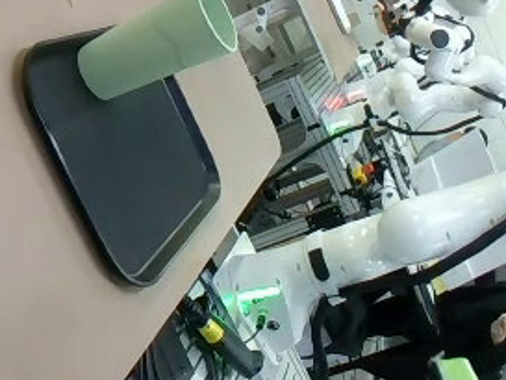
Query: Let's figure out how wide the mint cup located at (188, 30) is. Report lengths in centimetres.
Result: About 6.6 centimetres
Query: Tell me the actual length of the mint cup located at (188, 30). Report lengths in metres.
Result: About 0.170 metres
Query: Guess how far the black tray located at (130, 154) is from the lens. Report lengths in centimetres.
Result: About 73.8 centimetres
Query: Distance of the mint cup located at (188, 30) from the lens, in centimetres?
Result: About 64.6 centimetres
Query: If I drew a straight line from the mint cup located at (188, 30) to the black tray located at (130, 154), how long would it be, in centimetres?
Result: About 16.9 centimetres
